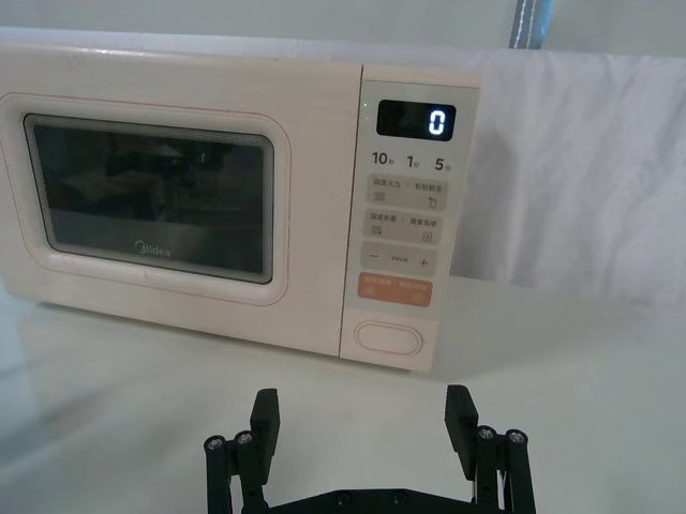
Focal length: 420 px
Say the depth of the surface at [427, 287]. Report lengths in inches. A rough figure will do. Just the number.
13
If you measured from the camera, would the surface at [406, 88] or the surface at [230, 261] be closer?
surface at [406, 88]
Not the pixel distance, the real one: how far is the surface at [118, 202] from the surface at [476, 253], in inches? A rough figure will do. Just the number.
20
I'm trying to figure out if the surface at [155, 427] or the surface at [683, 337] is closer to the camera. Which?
surface at [155, 427]
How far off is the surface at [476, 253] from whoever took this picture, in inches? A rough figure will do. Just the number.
26
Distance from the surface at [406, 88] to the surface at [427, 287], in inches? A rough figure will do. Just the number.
6
